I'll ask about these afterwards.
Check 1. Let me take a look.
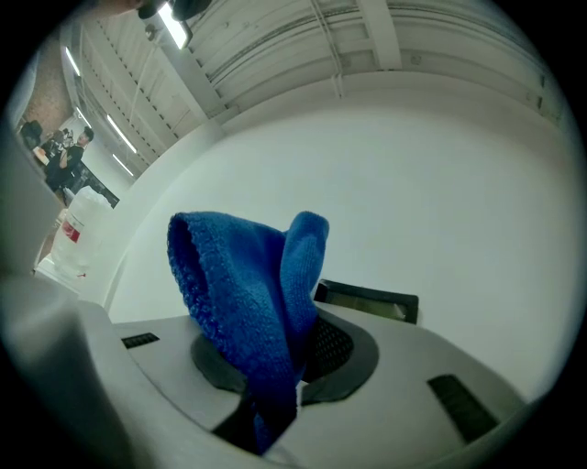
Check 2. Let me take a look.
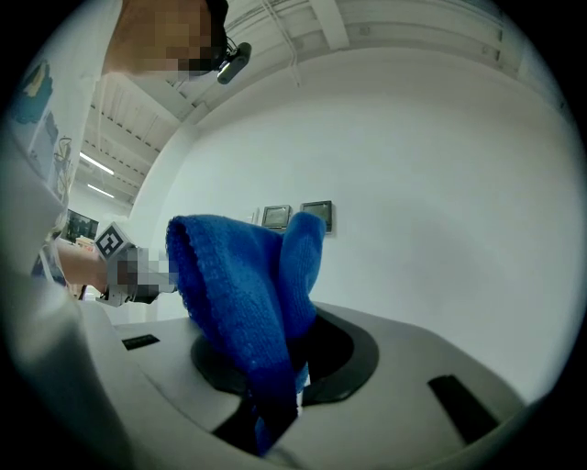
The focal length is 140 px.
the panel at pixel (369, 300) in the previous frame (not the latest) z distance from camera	9 centimeters
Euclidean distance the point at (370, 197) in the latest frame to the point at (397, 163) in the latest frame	13 centimeters
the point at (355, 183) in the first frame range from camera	17 centimeters
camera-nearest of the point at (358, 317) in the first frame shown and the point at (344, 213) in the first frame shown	the point at (358, 317) in the first frame shown
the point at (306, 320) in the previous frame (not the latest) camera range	7 centimeters
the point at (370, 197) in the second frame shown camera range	30 centimeters
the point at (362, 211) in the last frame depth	30 centimeters
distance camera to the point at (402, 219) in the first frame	12 centimeters
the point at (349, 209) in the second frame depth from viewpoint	32 centimeters
